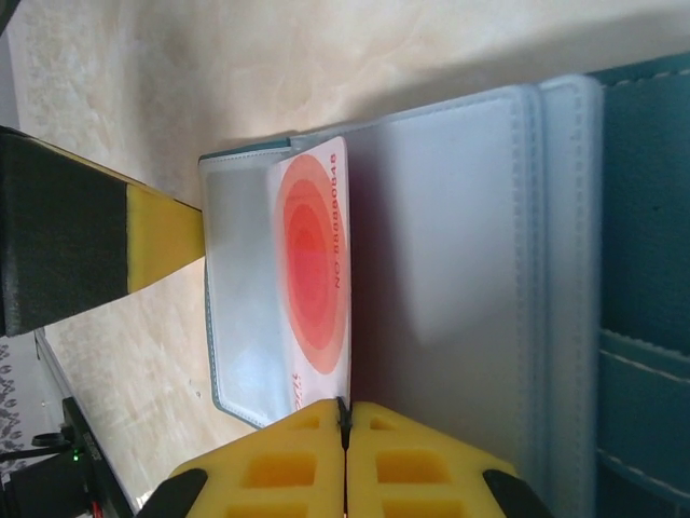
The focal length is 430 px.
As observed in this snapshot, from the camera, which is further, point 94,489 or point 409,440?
point 94,489

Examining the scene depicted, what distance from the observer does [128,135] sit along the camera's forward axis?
22.9 cm

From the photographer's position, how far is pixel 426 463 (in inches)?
2.75

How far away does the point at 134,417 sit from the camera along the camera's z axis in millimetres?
303

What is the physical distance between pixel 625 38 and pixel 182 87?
161mm

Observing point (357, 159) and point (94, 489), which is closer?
point (357, 159)

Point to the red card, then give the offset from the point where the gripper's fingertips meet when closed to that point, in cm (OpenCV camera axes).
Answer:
(313, 281), offset (-0.8, -3.1, 1.1)

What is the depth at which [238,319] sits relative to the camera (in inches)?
6.02

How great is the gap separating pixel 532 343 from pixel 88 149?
0.310 meters

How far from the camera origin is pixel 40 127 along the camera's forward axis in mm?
390

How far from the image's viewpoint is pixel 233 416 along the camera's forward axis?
0.172m

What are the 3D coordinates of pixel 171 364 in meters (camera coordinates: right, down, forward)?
(-0.095, 0.055, 0.232)

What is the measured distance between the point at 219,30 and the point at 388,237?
107mm

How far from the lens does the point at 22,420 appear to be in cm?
65.9

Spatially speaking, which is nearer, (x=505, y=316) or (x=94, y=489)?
(x=505, y=316)

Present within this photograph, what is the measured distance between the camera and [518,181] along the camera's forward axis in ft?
0.241

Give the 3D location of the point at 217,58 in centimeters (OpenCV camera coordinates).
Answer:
(-4.7, -7.4, 15.3)

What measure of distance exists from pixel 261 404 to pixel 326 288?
0.073m
